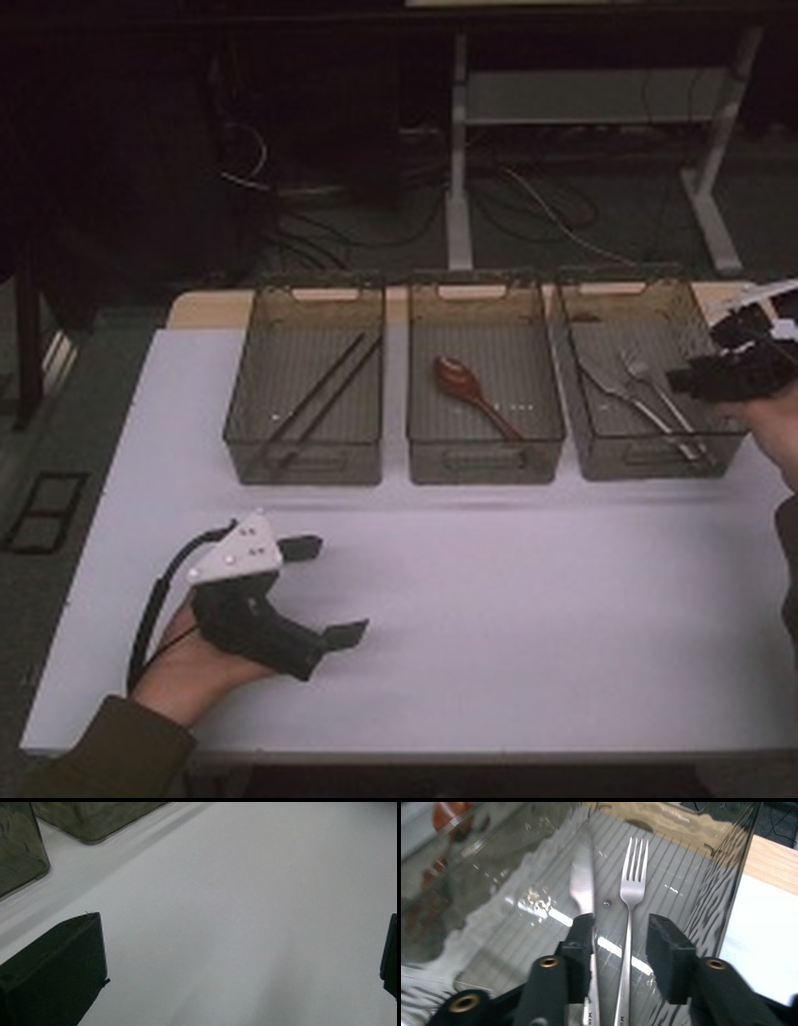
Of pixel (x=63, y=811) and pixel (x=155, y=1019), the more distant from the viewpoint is pixel (x=63, y=811).
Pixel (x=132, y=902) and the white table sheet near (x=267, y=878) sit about 4.0 inches from each other.
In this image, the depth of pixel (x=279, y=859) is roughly 9.1 inches.
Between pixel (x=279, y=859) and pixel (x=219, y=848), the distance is 2.0 inches.
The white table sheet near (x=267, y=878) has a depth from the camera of 8.4 inches.
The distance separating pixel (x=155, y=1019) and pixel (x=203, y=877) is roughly 4.2 inches.
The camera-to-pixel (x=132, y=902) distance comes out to 7.3 inches.
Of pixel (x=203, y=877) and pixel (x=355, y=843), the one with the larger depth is pixel (x=355, y=843).
